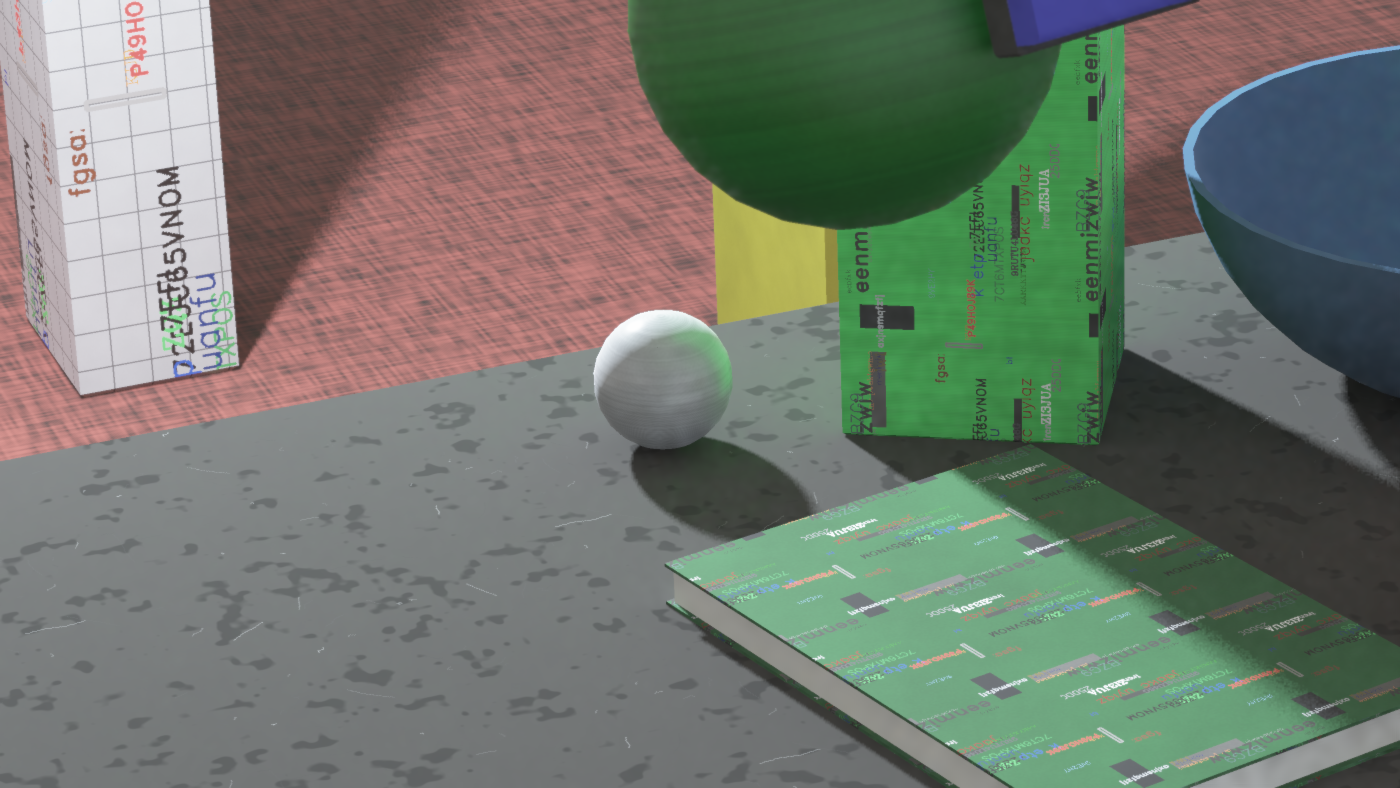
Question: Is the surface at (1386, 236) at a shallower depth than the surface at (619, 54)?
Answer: yes

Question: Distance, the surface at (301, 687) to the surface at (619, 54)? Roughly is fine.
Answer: about 2.5 metres

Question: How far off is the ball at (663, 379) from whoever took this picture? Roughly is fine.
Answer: about 1.4 metres

